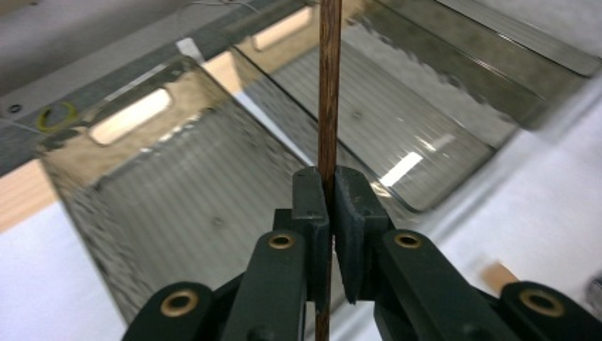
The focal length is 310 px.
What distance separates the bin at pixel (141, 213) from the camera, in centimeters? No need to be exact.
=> About 30 cm
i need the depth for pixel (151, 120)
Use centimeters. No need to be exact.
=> About 32 cm
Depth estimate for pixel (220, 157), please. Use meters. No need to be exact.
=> About 0.32 m
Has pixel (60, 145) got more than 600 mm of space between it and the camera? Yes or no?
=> No
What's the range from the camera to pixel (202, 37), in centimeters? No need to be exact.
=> About 151 cm
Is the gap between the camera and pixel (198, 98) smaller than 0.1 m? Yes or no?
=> No
